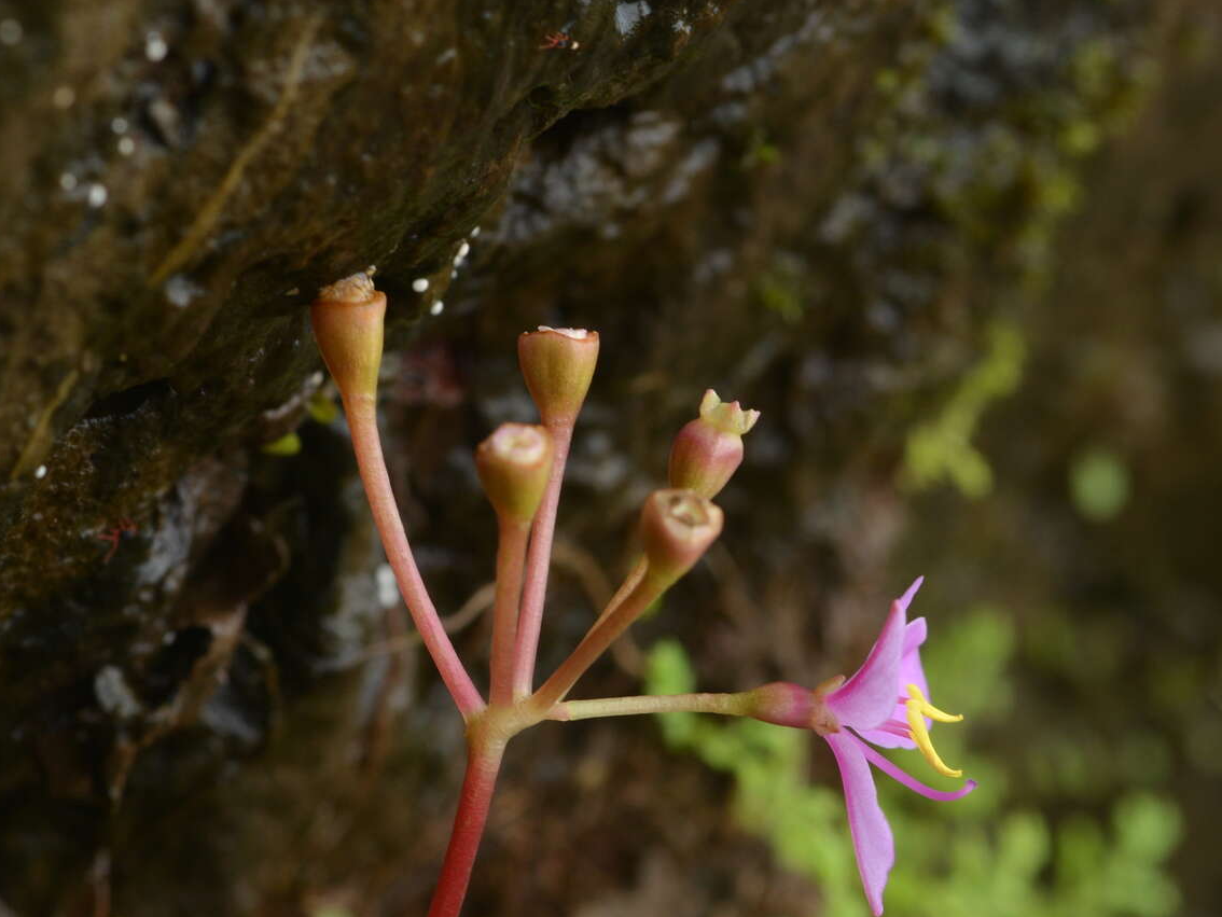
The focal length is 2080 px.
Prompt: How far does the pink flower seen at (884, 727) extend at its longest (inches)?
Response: 0.6 in

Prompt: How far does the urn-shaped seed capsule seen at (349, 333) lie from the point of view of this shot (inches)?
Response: 3.7 in

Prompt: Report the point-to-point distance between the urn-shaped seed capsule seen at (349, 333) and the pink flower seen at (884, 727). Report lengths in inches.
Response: 1.2 in

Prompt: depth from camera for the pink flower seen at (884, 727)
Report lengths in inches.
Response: 3.9 in

